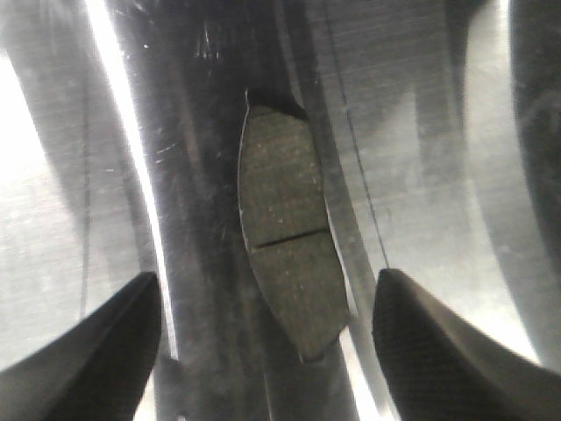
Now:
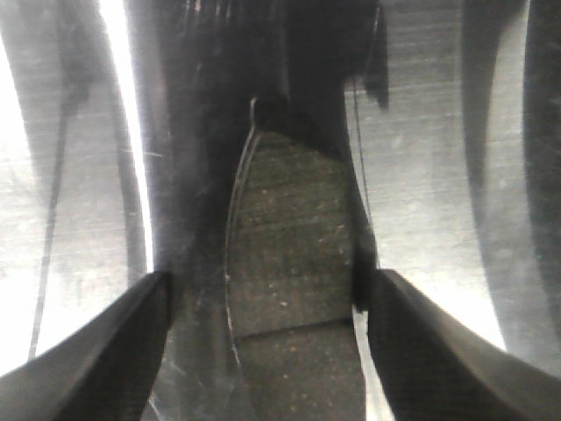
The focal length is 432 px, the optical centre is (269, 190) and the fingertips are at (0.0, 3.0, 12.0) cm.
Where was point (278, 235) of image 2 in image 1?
[271, 174]
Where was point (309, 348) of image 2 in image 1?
[301, 251]
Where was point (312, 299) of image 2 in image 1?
[299, 216]
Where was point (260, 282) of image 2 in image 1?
[263, 207]
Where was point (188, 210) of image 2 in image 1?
[210, 169]
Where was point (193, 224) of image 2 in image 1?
[214, 179]
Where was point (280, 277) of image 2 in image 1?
[275, 203]
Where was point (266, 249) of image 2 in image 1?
[265, 184]
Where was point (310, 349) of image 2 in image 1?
[302, 252]
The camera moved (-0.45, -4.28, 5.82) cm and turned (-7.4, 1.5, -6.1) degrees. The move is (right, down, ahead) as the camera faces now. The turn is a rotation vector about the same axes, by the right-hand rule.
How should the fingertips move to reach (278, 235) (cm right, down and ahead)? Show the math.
Match in image 1: (271, 174)
Lens distortion: small
Without the rotation = (271, 174) rotated by (7.4, -1.5, 6.1) degrees = (264, 117)
Parallax in y = 117 − 235 = -118 px
Pixels from centre = 117 − 190 = -73 px
Depth = (focal length × move down − pixels from centre × move ahead) / parallax = (432 × (-4.28) − (-73) × 5.82) / (-118) = (-1848.96 − (-424.86)) / (-118) = -1424.1 / (-118) = 12.1 cm
Right of the camera = (x − centre x) × depth / focal length = (278 − 269) × 12.1 / 432 = 0.3 cm
Down from the camera = (y − centre y) × depth / focal length = (235 − 190) × 12.1 / 432 = 1.3 cm
From the fingertips = (right, down, depth) − fingertips = (0.3, 1.3, 12.1) − (0.0, 3.0, 12.0) = (0.3, -1.7, 0.1) cm
Between the fingers? maybe
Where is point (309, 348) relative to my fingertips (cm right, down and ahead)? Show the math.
Match in image 1: (301, 251)
Lens distortion: small
Without the rotation = (301, 251) rotated by (7.4, -1.5, 6.1) degrees = (286, 197)
Parallax in y = 197 − 348 = -151 px
Pixels from centre = 197 − 190 = 7 px
Depth = (focal length × move down − pixels from centre × move ahead) / parallax = (432 × (-4.28) − 7 × 5.82) / (-151) = (-1848.96 − 40.74) / (-151) = -1889.7 / (-151) = 12.5 cm
Right of the camera = (x − centre x) × depth / focal length = (309 − 269) × 12.5 / 432 = 1.2 cm
Down from the camera = (y − centre y) × depth / focal length = (348 − 190) × 12.5 / 432 = 4.6 cm
From the fingertips = (right, down, depth) − fingertips = (1.2, 4.6, 12.5) − (0.0, 3.0, 12.0) = (1.2, 1.6, 0.5) cm
Between the fingers? maybe
